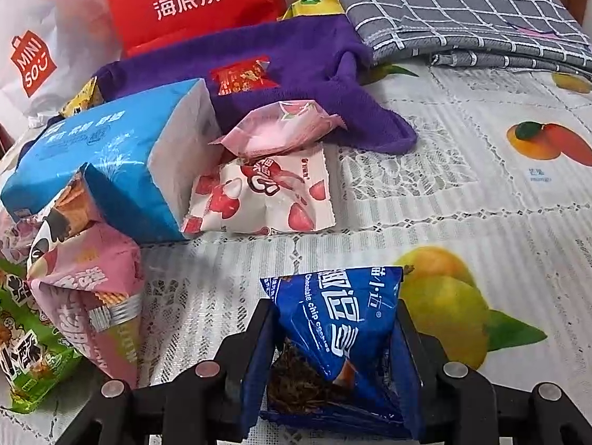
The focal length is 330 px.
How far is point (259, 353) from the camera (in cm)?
8.7
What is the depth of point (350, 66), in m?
0.217
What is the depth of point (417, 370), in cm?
7.6
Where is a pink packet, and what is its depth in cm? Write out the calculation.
Location: (278, 128)
Edges: (219, 143), (333, 114)
Span in pixels = sqrt((333 - 219)**2 + (143 - 114)**2) = 118 px
Real span ~ 6.7 cm
Depth = focal length * real span / span in pixels = 330 * 6.7 / 118 = 18.7 cm
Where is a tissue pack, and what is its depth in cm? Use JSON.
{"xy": [115, 157], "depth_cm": 12.6}
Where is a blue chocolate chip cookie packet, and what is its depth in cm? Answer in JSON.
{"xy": [344, 326], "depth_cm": 9.9}
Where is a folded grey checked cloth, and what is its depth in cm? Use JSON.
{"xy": [457, 10], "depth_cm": 30.4}
